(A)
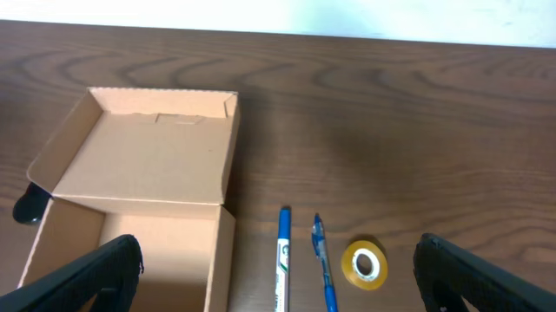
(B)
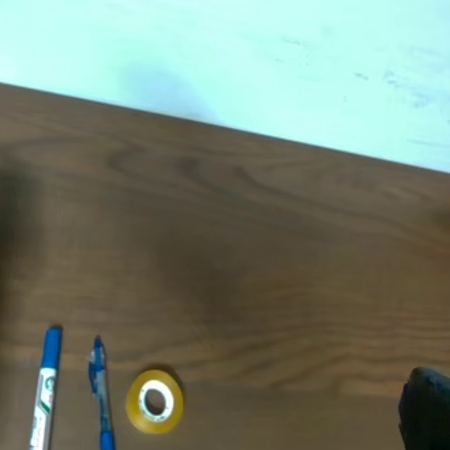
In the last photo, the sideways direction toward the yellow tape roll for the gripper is left.
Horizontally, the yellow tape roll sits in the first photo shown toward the right.
